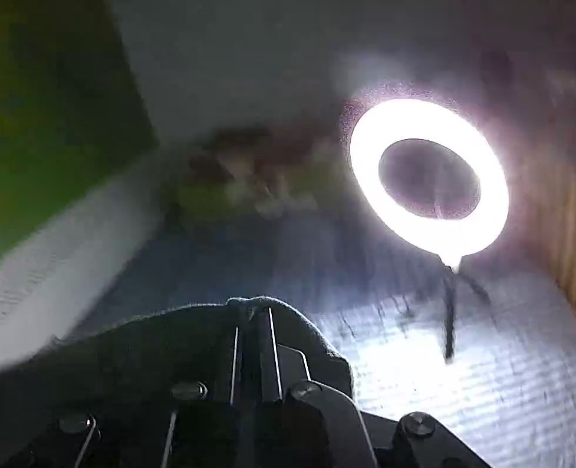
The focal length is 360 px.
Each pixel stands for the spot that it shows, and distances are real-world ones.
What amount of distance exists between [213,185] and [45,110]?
0.731m

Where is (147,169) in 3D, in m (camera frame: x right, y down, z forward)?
(-0.659, -0.304, 1.598)

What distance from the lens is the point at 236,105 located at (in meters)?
1.655

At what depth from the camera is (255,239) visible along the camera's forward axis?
4.177 ft

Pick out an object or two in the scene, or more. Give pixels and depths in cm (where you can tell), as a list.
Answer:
- pants [104,364]
- striped bed [510,405]: 46.1 cm
- lit ring light [429,177]

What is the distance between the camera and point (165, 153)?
5.802 ft

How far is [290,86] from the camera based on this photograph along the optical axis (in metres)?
1.596

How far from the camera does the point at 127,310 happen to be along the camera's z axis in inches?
41.83

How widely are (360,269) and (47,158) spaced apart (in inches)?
40.58

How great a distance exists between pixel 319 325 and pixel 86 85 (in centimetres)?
124.9

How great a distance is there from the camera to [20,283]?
33.41 inches

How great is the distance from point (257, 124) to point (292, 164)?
456 millimetres

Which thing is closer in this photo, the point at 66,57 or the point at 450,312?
the point at 450,312

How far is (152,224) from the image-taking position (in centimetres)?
160.4

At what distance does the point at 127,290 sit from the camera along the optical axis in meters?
1.180

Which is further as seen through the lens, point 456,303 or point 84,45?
point 84,45

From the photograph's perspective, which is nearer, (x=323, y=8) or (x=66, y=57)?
(x=66, y=57)

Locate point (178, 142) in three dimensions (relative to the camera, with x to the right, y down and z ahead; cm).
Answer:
(-55.2, -46.5, 174.7)
